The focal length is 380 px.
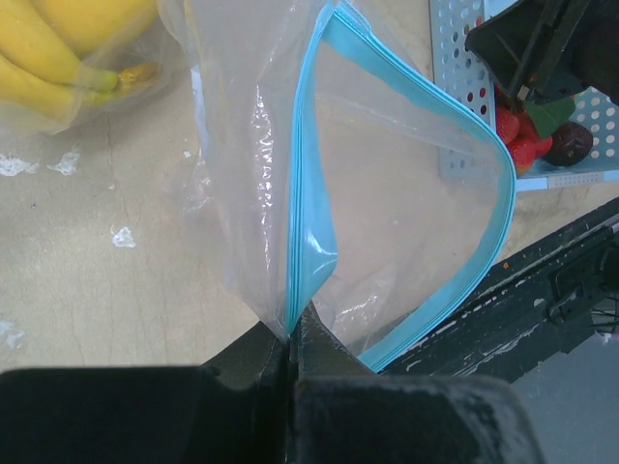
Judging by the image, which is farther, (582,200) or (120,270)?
(582,200)

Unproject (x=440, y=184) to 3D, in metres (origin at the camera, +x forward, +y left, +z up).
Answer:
(0.404, -0.136, 0.055)

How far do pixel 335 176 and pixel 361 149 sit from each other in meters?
0.039

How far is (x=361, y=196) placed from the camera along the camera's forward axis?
1.225ft

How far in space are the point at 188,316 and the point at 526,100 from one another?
313mm

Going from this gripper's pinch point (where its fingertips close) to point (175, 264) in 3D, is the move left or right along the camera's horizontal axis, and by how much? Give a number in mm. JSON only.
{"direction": "left", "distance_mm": 109}

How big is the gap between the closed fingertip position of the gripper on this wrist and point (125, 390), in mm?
117

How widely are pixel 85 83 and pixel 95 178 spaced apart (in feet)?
0.283

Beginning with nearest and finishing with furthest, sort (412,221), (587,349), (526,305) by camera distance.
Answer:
1. (412,221)
2. (526,305)
3. (587,349)

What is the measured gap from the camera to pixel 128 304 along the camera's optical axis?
1.009 ft

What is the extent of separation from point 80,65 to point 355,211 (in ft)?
0.812

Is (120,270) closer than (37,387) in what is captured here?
No

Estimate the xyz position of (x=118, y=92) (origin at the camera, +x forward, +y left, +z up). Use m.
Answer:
(0.252, 0.132, 0.097)

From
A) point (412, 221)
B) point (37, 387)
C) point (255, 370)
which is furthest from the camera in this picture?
point (412, 221)

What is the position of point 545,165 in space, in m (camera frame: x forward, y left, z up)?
(0.427, -0.265, 0.080)

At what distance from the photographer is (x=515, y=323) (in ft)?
1.489

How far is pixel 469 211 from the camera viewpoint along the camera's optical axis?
0.424 m

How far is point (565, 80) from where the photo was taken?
0.818ft

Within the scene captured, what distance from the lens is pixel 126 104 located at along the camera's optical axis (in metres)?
0.296

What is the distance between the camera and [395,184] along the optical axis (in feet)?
1.266

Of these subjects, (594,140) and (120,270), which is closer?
(120,270)

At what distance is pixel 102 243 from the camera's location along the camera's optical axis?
297mm

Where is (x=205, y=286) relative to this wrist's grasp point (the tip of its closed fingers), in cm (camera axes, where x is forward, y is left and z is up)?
(18.0, 8.7, -2.0)

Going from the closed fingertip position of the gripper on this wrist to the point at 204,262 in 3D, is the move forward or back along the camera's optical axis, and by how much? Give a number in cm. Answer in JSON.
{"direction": "forward", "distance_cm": 17.8}

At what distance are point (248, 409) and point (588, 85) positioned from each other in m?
0.318

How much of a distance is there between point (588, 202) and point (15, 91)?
0.598 meters

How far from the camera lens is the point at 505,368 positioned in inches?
17.69
